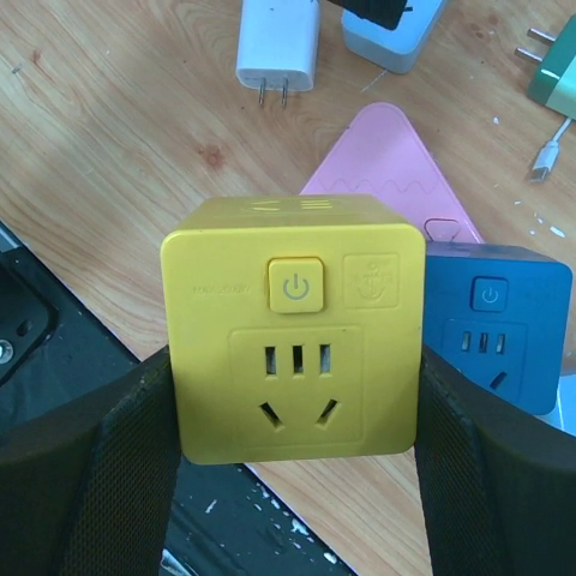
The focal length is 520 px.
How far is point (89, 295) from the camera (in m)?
0.303
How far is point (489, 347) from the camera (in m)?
0.194
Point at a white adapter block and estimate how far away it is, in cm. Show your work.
Position in the image: (279, 35)
Edges: (239, 42), (316, 46)
Size in the image = √((316 - 239)² + (46 - 42)²) = 77 px
Physical size ≈ 4.2 cm
Depth = focal length × physical size / size in the image = 520 × 4.2 / 77 = 28.4 cm
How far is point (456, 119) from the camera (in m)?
0.289
